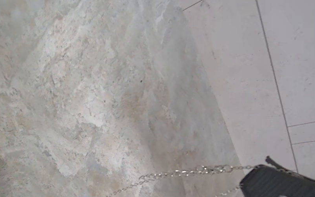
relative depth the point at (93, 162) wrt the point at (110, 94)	-4 centimetres
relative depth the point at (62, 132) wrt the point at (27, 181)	3 centimetres
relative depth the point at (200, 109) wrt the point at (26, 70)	23 centimetres
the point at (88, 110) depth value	19 centimetres
